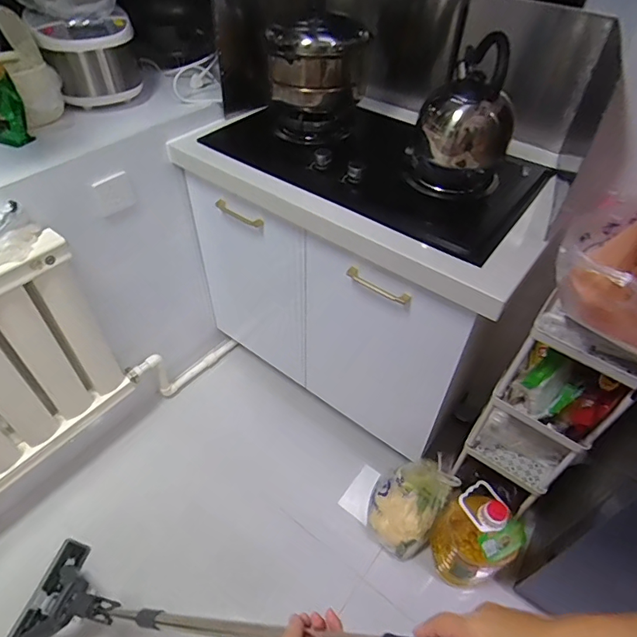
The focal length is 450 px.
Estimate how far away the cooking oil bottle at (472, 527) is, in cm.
108.3
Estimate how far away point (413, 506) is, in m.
1.17
